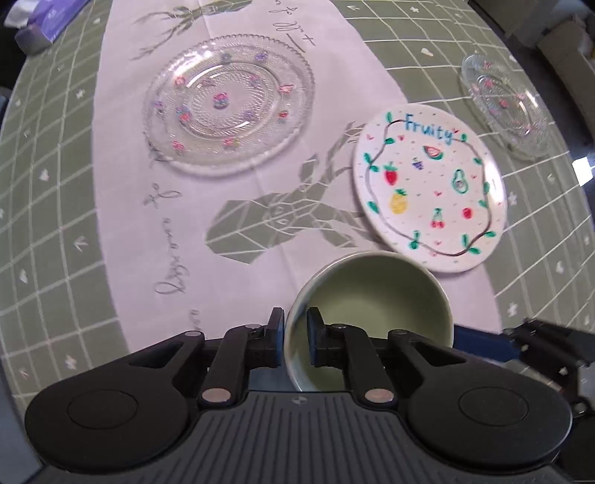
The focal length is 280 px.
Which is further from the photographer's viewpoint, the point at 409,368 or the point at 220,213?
the point at 220,213

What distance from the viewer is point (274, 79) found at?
21.8 cm

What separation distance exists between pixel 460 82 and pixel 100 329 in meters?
0.438

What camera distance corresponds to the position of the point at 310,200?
204 millimetres

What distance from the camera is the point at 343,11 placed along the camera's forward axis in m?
0.243

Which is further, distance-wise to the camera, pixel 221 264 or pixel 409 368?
pixel 221 264

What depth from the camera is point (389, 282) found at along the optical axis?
0.539 ft

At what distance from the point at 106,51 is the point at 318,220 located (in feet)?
1.153

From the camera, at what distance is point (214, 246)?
0.642 feet

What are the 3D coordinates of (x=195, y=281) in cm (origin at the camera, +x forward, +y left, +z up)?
(19.1, 7.5, -2.4)

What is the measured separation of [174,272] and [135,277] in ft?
0.118

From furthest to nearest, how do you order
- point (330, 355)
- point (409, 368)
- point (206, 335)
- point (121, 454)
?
point (206, 335) > point (330, 355) > point (409, 368) > point (121, 454)

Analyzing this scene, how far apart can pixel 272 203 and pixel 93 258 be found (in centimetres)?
16.1

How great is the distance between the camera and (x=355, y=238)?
20.2 centimetres

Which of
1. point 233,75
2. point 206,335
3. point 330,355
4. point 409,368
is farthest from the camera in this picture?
point 233,75

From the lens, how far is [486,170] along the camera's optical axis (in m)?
0.209

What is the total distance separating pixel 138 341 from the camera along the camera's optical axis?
18.2 cm

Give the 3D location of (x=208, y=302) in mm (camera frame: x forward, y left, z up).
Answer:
(190, 64, -39)

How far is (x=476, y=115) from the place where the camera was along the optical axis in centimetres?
23.0

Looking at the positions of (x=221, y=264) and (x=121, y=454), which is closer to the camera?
(x=121, y=454)

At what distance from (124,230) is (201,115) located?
0.383 ft

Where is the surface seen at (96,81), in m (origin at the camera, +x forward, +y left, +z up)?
(0.215, 0.237, 0.195)

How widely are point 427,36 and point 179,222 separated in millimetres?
358
